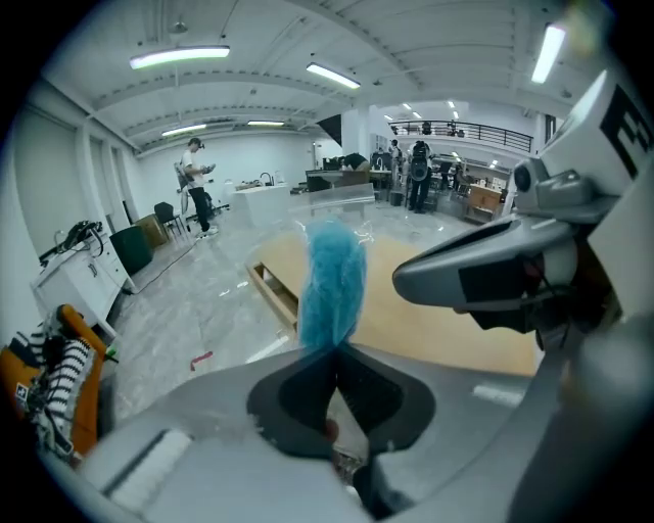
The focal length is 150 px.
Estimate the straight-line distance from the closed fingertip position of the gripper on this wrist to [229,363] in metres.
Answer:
0.822

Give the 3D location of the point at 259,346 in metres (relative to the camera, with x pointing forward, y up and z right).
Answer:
(0.693, -0.400, -0.375)

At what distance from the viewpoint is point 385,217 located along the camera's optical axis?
2513 millimetres

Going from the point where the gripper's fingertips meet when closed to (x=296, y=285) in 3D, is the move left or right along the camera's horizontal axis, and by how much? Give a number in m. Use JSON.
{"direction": "left", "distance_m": 0.104}

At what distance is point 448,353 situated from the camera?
0.759 ft

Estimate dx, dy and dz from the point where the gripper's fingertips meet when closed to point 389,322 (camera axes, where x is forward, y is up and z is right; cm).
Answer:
(19.1, -5.9, 11.0)

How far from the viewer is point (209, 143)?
3.128 m

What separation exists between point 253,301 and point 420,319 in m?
0.984

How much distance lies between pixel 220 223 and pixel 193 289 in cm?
248.7

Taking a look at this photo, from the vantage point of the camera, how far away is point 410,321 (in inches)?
11.78

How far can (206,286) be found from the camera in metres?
1.102

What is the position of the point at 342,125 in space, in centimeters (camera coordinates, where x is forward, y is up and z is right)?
(356.0, 417.4, 28.4)

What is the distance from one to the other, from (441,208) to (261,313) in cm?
385.4

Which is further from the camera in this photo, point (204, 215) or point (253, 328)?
point (204, 215)

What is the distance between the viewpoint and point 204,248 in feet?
5.841

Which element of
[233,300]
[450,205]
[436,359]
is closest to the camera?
[436,359]

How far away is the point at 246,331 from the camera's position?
764 millimetres

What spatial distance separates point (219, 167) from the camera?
3658 millimetres

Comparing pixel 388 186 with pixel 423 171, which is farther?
pixel 388 186

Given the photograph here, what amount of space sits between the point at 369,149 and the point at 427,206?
218.5cm

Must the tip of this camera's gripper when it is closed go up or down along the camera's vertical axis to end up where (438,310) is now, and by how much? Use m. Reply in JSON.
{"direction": "down", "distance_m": 0.045}

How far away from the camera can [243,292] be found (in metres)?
1.036

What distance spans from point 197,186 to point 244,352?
2.800 meters

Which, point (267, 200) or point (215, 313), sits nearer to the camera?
point (215, 313)

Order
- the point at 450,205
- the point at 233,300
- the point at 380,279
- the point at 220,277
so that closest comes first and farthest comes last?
1. the point at 380,279
2. the point at 233,300
3. the point at 220,277
4. the point at 450,205

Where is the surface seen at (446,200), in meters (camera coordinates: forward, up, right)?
(2.846, 1.506, 2.515)

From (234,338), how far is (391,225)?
2236 mm
